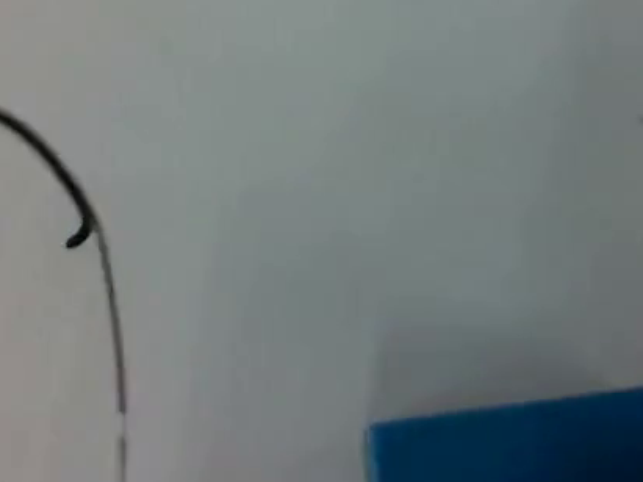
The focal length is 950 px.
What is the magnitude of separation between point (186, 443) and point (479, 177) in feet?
0.236

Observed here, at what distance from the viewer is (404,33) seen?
183mm

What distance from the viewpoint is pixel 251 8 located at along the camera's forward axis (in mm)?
188

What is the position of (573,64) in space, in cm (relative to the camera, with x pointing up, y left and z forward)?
(3.3, -4.8, 17.8)

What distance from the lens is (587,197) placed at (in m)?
0.173

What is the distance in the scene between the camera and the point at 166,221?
18.2 cm

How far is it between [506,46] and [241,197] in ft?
0.191

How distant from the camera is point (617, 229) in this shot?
17.1 cm

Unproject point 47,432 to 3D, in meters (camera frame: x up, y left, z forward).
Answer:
(-0.034, 0.049, 0.177)

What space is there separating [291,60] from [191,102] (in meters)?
0.021

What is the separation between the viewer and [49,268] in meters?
0.183

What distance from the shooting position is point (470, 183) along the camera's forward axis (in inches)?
6.93

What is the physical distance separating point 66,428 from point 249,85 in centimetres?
7.2

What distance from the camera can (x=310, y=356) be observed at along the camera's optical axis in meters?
0.174

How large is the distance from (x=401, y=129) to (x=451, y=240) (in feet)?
0.077

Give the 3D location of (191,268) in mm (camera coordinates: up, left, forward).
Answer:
(-5, 24, 180)

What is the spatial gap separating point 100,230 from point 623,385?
100 millimetres

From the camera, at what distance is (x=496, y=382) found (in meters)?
0.169
